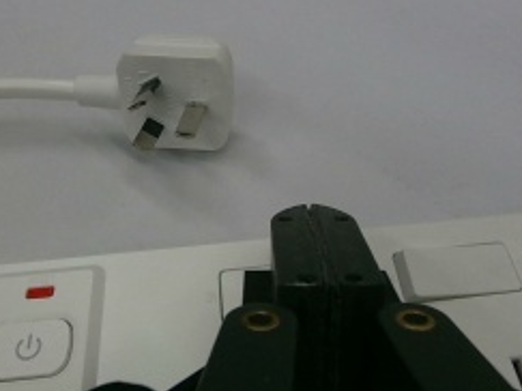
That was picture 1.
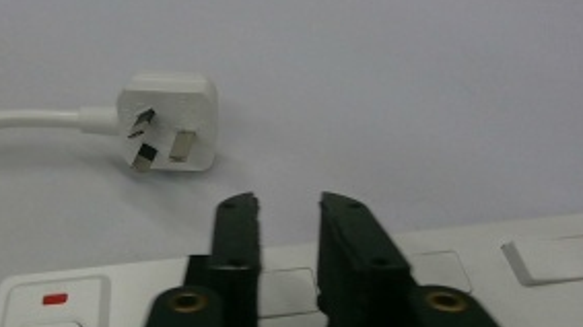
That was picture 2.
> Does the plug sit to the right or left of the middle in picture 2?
left
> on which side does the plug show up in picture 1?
left
